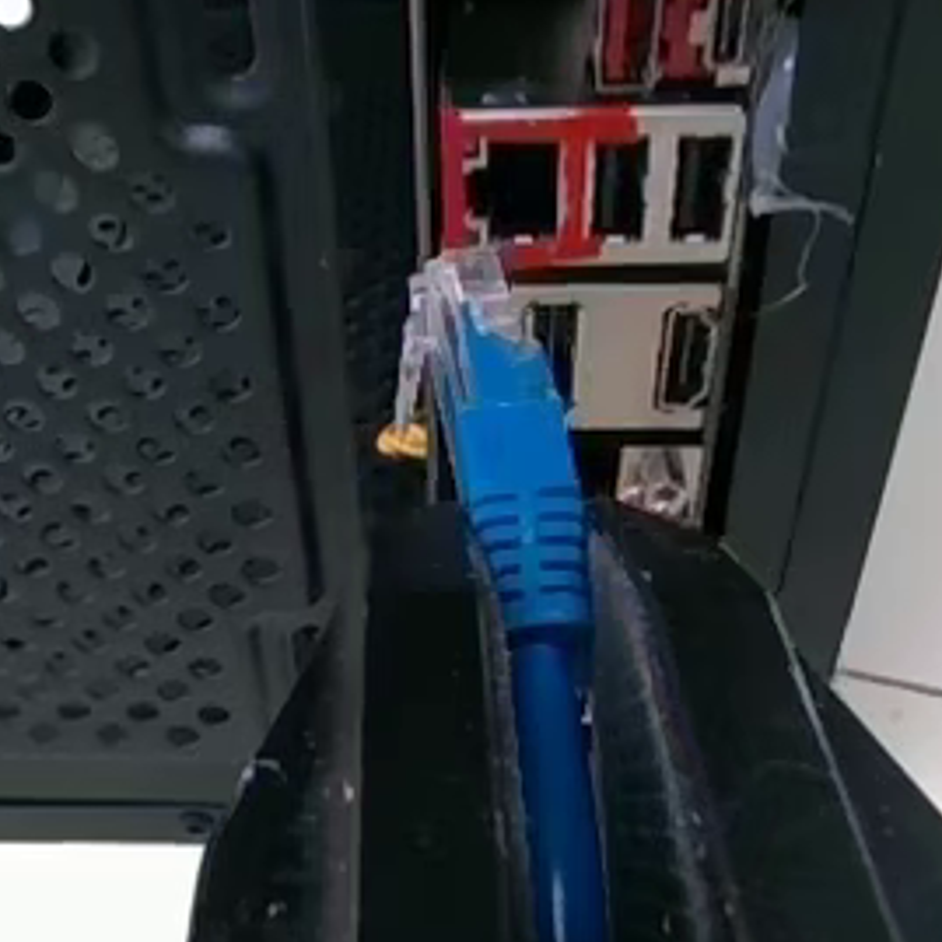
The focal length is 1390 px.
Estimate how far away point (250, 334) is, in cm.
15.6
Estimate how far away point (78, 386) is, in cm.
16.2
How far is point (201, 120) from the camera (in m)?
0.140
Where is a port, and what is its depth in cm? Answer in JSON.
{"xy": [705, 159], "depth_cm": 14.3}
